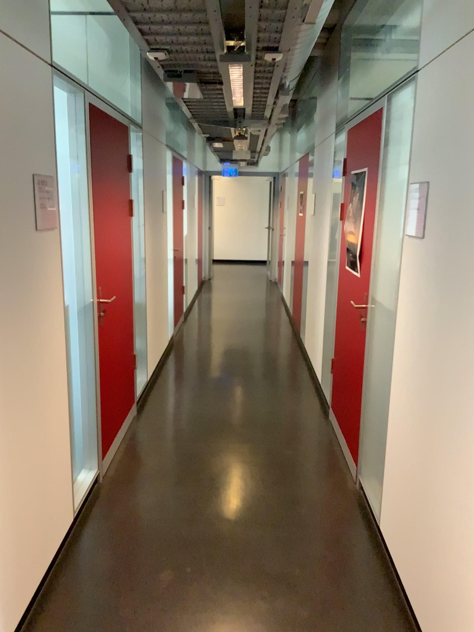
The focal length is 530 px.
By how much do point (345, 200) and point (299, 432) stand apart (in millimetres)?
1649

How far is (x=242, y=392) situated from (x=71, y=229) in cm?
243

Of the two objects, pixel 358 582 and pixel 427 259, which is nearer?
pixel 427 259

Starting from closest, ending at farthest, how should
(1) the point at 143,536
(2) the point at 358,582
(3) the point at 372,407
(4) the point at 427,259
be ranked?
(4) the point at 427,259 → (2) the point at 358,582 → (1) the point at 143,536 → (3) the point at 372,407

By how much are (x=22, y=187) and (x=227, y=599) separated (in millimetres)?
1814

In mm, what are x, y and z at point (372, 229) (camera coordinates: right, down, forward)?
(755, -438, 2916)

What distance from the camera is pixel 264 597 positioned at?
86.5 inches

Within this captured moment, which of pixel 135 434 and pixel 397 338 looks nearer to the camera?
pixel 397 338

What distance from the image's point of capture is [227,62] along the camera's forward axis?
2.64 m

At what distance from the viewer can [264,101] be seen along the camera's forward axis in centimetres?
348

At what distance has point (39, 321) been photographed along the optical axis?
6.80ft

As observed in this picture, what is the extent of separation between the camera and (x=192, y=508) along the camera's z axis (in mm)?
2816

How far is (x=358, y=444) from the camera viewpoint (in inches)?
122

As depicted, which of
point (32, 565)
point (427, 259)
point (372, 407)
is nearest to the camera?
point (427, 259)

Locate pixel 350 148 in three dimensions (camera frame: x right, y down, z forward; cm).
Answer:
(70, -98, 321)

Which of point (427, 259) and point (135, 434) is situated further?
point (135, 434)

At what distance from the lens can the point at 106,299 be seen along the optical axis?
10.1ft

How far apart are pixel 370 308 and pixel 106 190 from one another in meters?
1.66

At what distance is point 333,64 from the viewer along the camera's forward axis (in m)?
4.30

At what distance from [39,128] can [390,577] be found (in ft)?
7.74

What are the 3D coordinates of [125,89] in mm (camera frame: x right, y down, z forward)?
(-782, -1564, 3754)

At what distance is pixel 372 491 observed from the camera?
9.18 feet

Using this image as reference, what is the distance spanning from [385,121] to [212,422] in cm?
235
